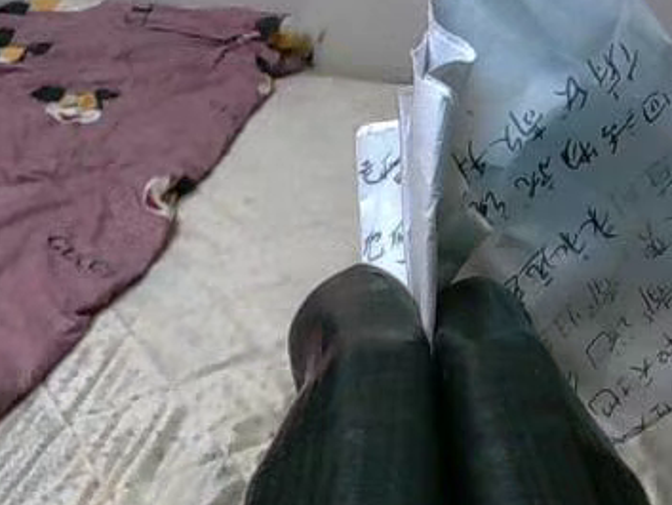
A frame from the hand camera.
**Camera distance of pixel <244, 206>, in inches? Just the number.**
39

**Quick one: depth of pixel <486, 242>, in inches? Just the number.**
4

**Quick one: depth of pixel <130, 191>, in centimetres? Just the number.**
96

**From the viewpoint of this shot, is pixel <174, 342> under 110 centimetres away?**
Yes.

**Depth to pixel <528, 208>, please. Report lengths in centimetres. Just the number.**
11

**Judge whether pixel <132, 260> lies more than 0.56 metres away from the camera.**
Yes.

